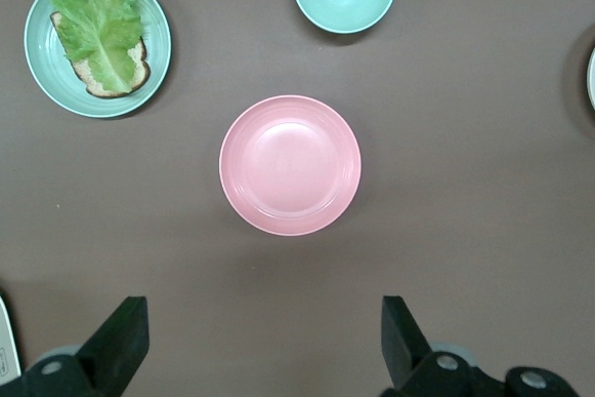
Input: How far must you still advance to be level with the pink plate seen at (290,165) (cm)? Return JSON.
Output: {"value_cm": 41.4}
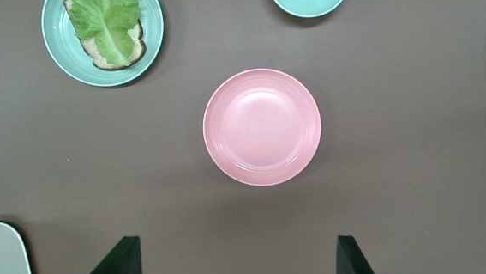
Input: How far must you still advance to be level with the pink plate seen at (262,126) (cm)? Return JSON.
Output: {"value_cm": 41.6}
